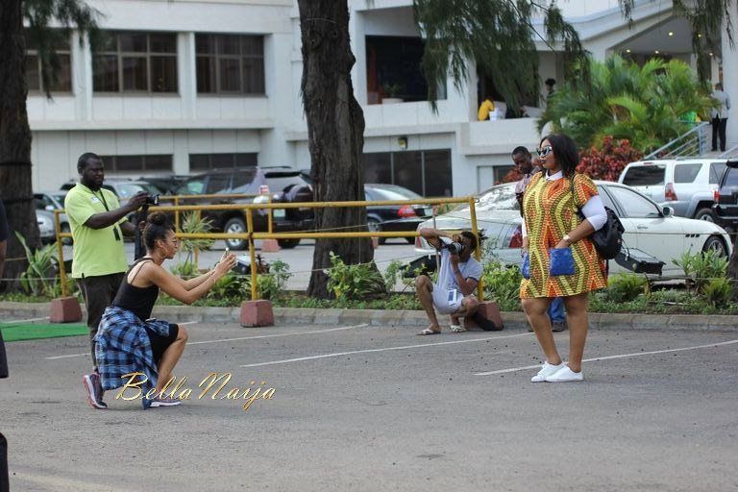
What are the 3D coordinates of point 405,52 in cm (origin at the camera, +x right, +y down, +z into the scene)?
(124, -648, 4616)

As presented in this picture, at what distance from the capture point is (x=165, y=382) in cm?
984

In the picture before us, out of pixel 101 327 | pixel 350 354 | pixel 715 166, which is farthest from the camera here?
pixel 715 166

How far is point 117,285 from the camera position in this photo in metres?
11.5

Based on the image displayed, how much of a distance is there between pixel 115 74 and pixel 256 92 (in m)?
5.26

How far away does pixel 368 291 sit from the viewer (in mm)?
16406

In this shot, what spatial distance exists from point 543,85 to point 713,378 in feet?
27.0

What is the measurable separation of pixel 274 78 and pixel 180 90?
11.3 ft

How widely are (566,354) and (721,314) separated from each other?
106 inches

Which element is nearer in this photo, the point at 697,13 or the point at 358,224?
the point at 697,13

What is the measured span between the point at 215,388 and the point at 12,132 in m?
9.94

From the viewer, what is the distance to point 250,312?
15.6m

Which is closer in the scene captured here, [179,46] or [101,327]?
[101,327]

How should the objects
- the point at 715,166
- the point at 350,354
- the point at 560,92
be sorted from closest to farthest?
1. the point at 350,354
2. the point at 715,166
3. the point at 560,92

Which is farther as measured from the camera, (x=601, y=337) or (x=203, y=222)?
(x=203, y=222)

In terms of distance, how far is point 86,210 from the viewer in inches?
443

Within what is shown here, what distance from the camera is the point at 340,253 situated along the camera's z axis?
1695 centimetres

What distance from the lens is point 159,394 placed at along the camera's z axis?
32.1ft

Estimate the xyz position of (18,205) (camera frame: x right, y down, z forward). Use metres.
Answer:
(-5.02, -0.59, 19.80)

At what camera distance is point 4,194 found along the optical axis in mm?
19672

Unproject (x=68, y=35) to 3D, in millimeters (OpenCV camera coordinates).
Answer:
(-4879, -3427, 22422)

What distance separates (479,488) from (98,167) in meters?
5.62

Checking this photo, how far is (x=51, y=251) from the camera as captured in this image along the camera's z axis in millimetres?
19141
